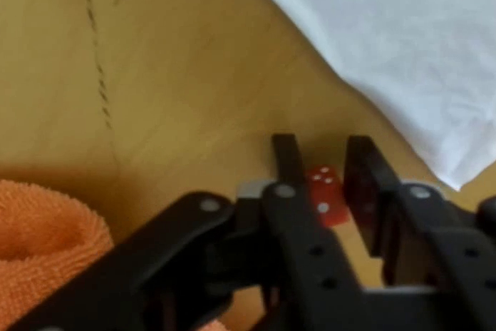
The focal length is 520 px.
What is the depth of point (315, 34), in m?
0.159
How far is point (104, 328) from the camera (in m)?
0.084
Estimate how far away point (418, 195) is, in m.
0.125
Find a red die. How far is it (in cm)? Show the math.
Pixel: (326, 194)
Edge pixels: (319, 165), (335, 225)
Apparent size = √((335 - 319)² + (225 - 165)²) = 62 px
Actual size ≈ 2.0 cm
Distance = focal length × actual size / apparent size = 520 × 2.0 / 62 = 16.8 cm
